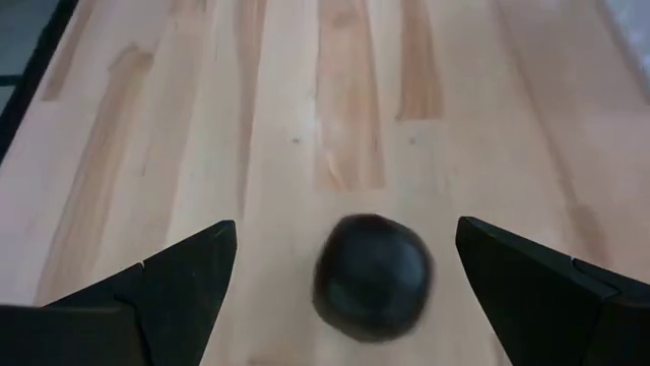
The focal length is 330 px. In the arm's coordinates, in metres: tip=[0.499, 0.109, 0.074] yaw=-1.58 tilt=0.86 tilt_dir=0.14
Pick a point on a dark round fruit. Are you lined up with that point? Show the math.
Dark round fruit: pixel (372, 273)
Spot straight below the gripper: (361, 264)
Offset right in the image ≈ 0.004 m
Offset up in the image ≈ -0.004 m
Image right, in the arm's axes = (cos(yaw), sin(yaw)) = (cos(-1.58), sin(-1.58)) = (-0.009, -1.000)
Image up, in the arm's axes = (-sin(yaw), cos(yaw)) = (1.000, -0.009)
Move = offset right * image right + offset up * image up = 0.004 * (-0.009, -1.000) + (-0.004) * (1.000, -0.009) = (-0.004, -0.004) m
Goal = tip + move = (0.499, 0.109) + (-0.004, -0.004) = (0.495, 0.105) m
Distance to move = sqrt((-0.004)^2 + (-0.004)^2) = 0.006 m
Lined up (within 0.02 m)? 0.006 < 0.02, so yes
